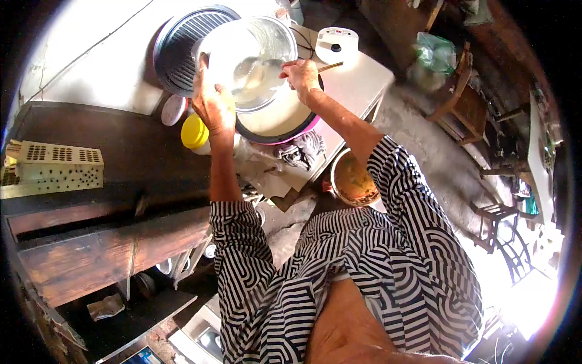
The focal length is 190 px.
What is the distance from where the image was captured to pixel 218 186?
29.7 cm

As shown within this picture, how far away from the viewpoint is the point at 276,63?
14.36 inches

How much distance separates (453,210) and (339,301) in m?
1.441

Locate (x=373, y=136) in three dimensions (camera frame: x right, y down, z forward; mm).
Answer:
(139, -79, 256)

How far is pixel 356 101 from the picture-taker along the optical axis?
21.76 inches

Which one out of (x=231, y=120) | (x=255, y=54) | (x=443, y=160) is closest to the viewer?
(x=231, y=120)

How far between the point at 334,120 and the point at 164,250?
23.27 inches

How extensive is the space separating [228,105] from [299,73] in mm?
140

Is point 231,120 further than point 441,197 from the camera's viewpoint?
No

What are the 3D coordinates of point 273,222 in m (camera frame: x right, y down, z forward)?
(-0.079, 0.265, 1.386)

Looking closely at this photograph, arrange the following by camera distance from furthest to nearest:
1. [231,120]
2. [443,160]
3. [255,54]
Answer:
[443,160] → [255,54] → [231,120]

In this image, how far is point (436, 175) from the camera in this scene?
979 mm

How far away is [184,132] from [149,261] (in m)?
0.439

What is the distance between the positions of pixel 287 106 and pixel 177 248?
62.0 cm

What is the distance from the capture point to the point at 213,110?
256mm

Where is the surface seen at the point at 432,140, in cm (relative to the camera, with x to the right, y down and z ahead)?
(103.8, -33.1, 96.2)

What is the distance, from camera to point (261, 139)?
628mm

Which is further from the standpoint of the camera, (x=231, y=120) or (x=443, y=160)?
(x=443, y=160)

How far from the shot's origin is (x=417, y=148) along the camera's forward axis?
991mm

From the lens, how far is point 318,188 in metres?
1.202

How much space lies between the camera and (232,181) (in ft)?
1.000

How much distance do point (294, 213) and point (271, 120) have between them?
0.852m
